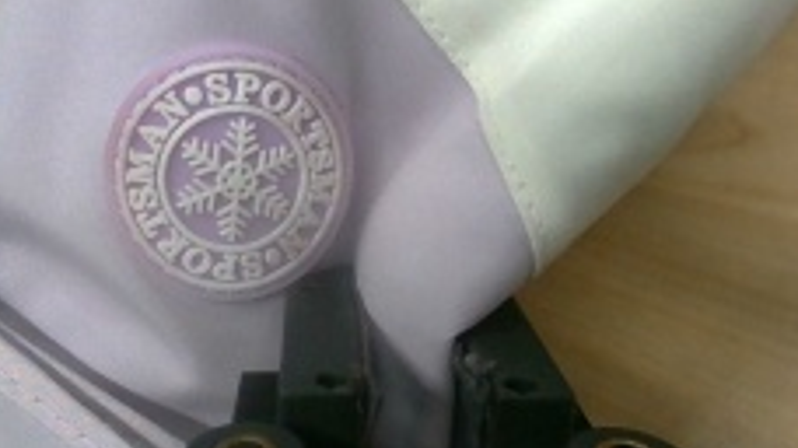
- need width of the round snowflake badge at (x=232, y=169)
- Approx. 2.7 centimetres
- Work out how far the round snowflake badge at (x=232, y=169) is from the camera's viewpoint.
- Approx. 8.7 centimetres
